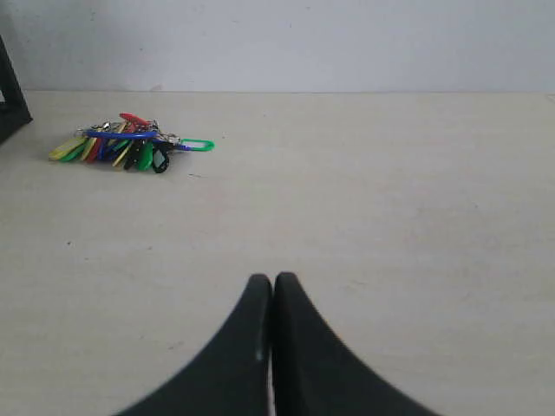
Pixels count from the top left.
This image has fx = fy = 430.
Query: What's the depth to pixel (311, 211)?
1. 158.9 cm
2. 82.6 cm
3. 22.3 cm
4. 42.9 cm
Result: 4. 42.9 cm
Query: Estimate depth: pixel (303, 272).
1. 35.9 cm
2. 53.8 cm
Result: 1. 35.9 cm
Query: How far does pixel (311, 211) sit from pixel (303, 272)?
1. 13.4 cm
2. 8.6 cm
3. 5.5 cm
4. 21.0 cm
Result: 2. 8.6 cm
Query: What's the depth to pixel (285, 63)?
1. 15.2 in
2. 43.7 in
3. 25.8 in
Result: 3. 25.8 in
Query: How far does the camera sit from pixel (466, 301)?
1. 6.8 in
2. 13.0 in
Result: 2. 13.0 in
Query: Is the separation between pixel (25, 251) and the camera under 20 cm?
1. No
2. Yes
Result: 1. No
